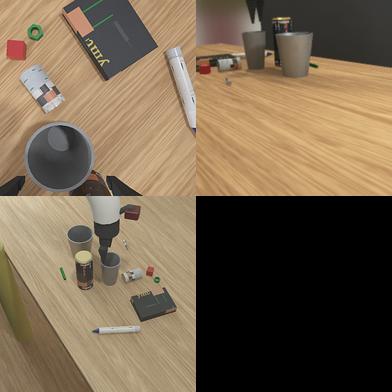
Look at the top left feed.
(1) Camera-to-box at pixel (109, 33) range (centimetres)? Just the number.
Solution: 26.2
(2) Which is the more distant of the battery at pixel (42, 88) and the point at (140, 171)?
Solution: point at (140, 171)
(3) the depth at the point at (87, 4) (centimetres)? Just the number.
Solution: 25.7
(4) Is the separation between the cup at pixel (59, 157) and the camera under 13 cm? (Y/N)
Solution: N.
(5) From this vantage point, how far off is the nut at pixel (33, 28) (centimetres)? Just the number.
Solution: 26.1
